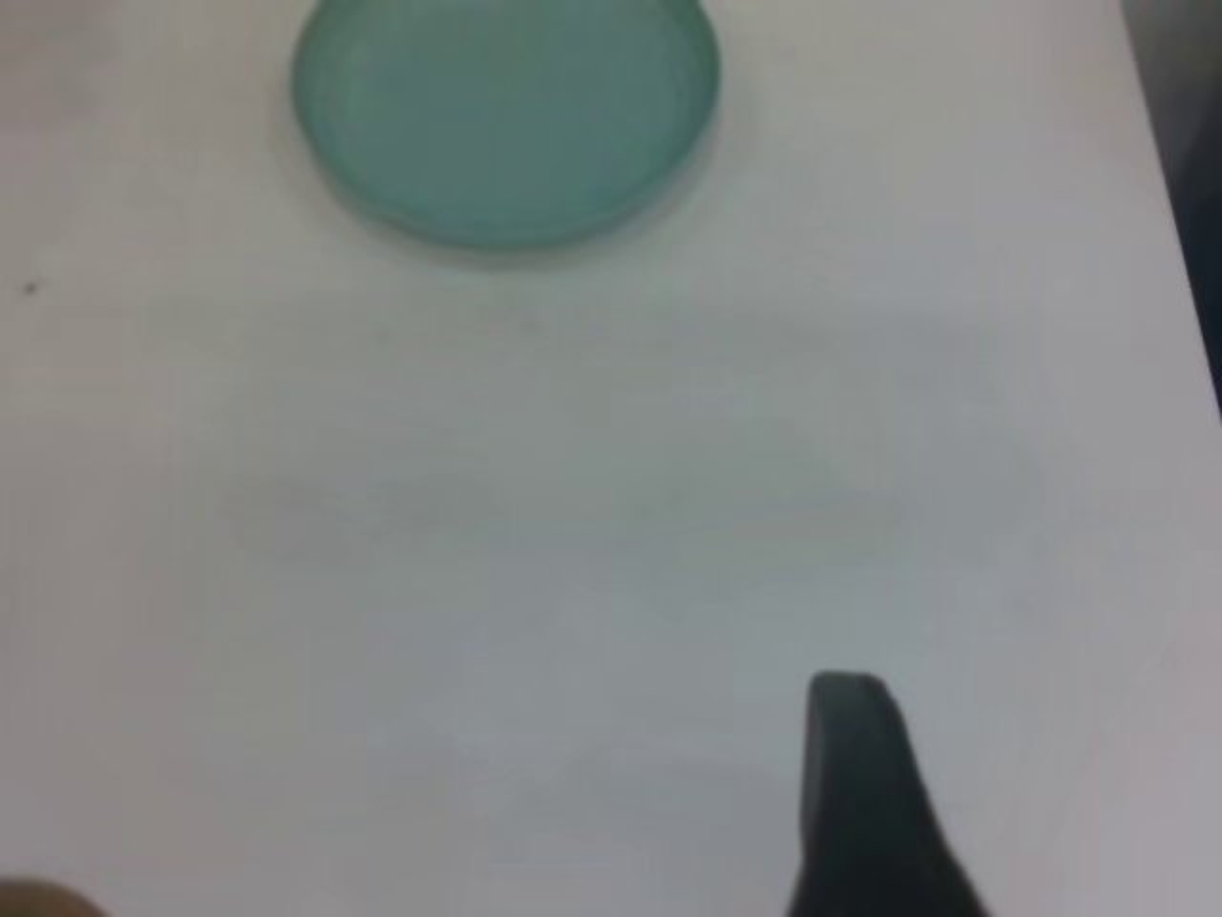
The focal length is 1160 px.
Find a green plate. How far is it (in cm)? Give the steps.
Position in the image: (482, 123)
Endpoints: (300, 124), (707, 124)
Apparent size = 707 - 300 = 407 px
True size ~ 19.3 cm
Distance from the camera = focal length * true size / apparent size = 1160 * 19.3 / 407 = 55.0 cm
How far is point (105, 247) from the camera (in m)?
0.533
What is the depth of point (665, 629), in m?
0.452
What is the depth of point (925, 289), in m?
0.527
